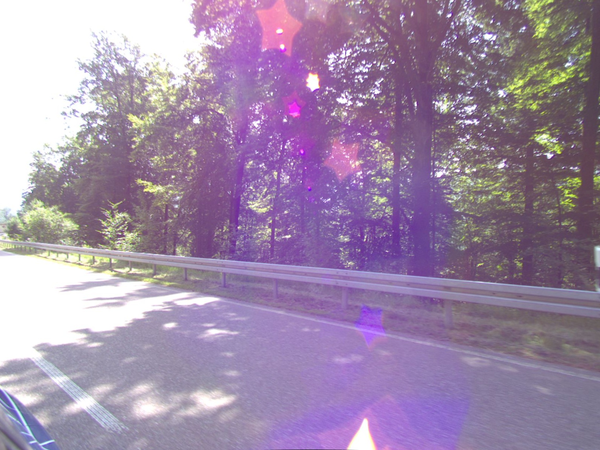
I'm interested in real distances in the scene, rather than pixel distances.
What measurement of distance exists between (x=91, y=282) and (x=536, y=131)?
1745 centimetres

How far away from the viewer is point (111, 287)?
33.9 feet

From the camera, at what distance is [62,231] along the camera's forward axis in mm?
55664

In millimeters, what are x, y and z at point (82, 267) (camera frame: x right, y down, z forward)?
(-8917, 1713, 15705)

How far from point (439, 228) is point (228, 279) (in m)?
15.9

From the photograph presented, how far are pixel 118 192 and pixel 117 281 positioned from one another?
44947 mm

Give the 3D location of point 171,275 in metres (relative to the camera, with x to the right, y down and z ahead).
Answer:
(-4.37, 1.67, 12.91)

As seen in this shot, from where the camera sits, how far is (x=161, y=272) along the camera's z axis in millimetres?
14269

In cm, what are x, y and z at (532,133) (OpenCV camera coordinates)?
(1027, -392, 1615)

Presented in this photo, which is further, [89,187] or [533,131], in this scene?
[89,187]

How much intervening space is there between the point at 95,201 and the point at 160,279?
1733 inches

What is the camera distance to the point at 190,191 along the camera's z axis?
3002 cm

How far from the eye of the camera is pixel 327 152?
19.7m

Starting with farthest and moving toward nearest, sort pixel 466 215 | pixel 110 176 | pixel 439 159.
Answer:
pixel 110 176 → pixel 466 215 → pixel 439 159

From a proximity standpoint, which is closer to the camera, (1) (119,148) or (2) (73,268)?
(2) (73,268)

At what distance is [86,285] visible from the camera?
1062cm

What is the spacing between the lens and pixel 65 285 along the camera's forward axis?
35.5 ft

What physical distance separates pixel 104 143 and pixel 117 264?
40.0m

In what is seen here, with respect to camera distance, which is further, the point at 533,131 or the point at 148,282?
the point at 533,131

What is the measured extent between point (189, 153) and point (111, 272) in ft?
55.1

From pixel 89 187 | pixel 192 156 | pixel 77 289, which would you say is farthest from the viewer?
pixel 89 187

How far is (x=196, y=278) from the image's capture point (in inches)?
463

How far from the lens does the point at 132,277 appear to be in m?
12.2
